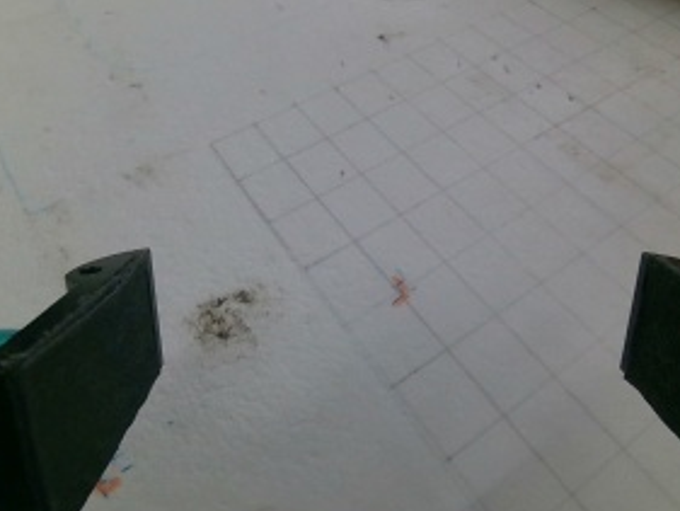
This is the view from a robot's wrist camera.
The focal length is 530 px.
* **the spot at pixel (644, 100) range from camera:** 21.7 cm
* **the spot at pixel (199, 427) range from camera:** 14.3 cm
* **the spot at pixel (54, 279) range from camera:** 17.2 cm
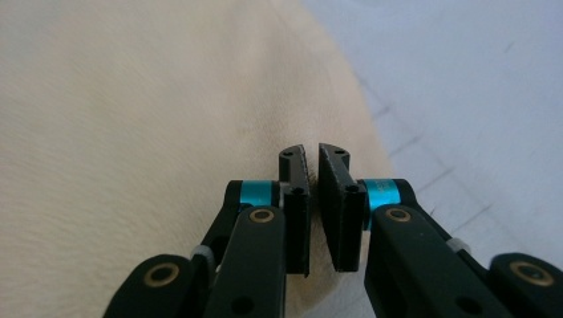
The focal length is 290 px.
* **the mat at (465, 85) range from camera:** 13.8 cm
* **the towel at (133, 119) range from camera:** 15.0 cm
* **the spot at pixel (307, 51) range from camera:** 15.7 cm
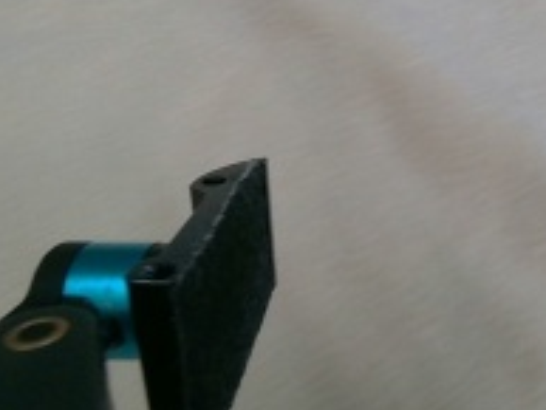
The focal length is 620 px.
* **the towel at (213, 9) range from camera:** 21.6 cm
* **the spot at pixel (134, 52) range from camera:** 21.1 cm
* **the spot at pixel (261, 55) range from camera:** 20.3 cm
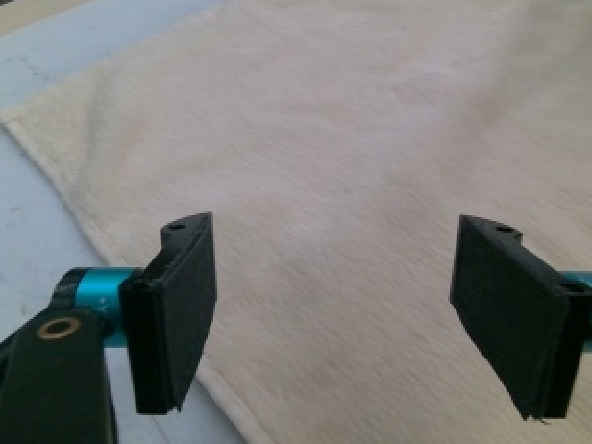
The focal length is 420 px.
* **the towel at (368, 108) range from camera:** 23.2 cm
* **the spot at pixel (29, 166) range from camera:** 20.7 cm
* **the spot at pixel (181, 271) range from camera:** 8.0 cm
